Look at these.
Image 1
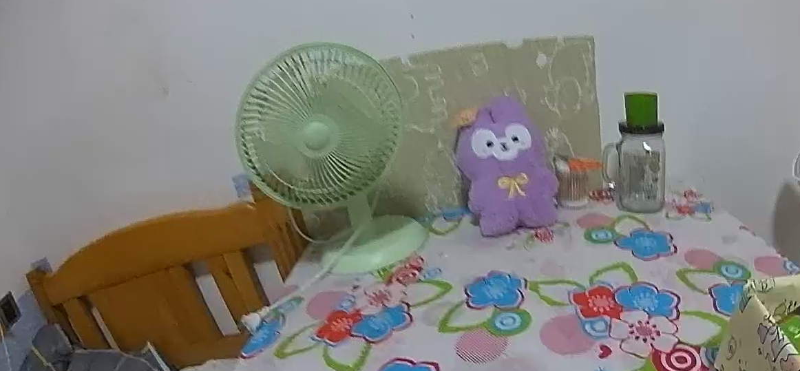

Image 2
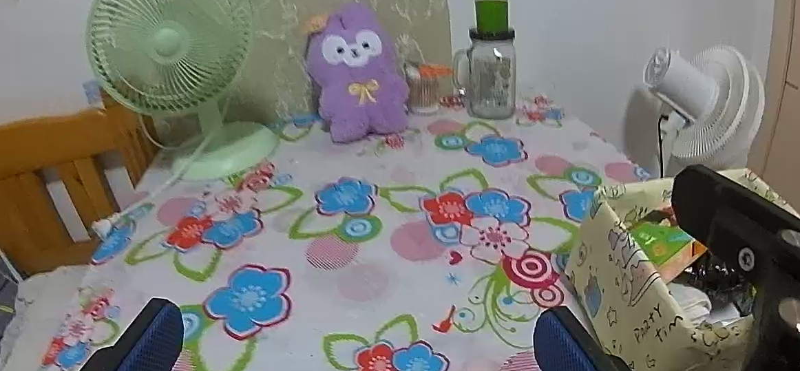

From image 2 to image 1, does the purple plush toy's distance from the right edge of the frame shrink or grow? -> shrink
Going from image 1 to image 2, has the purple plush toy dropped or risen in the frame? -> risen
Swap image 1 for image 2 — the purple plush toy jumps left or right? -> left
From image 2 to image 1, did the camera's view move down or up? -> up
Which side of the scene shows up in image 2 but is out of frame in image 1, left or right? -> right
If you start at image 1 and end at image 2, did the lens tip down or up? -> down
